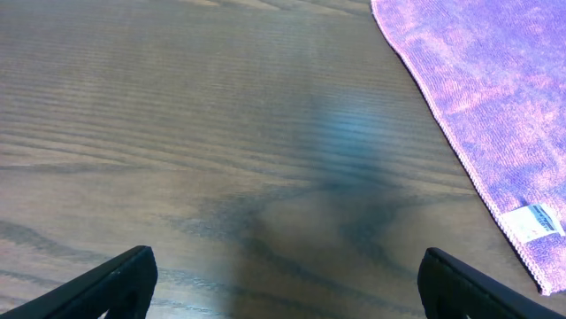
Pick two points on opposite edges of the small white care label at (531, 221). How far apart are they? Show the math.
Physical span ~ 2.3 cm
Endpoints: (529, 206), (535, 239)
Apparent span = sqrt((535 - 529)**2 + (239 - 206)**2) = 34 px
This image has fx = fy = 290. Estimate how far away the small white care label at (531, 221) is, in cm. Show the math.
Depth = focal length * physical span / apparent span = 290 * 2.3 / 34 = 19.6 cm
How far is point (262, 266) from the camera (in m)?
0.19
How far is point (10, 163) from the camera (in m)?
0.21
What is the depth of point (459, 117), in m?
0.24
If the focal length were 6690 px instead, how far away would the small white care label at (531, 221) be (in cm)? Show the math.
Depth = focal length * physical span / apparent span = 6690 * 2.3 / 34 = 452.6 cm
